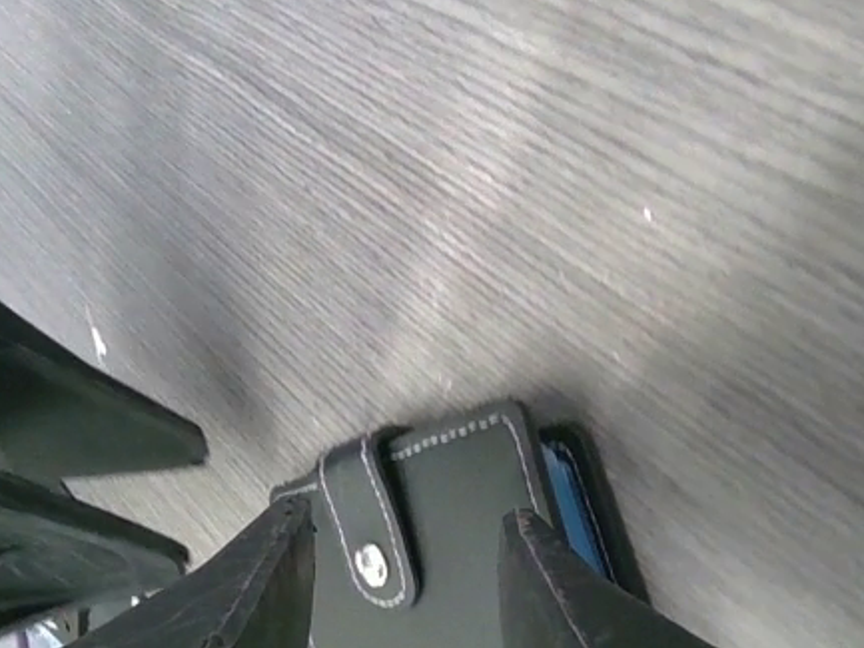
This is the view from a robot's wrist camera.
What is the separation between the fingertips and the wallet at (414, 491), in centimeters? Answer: 3.6 cm
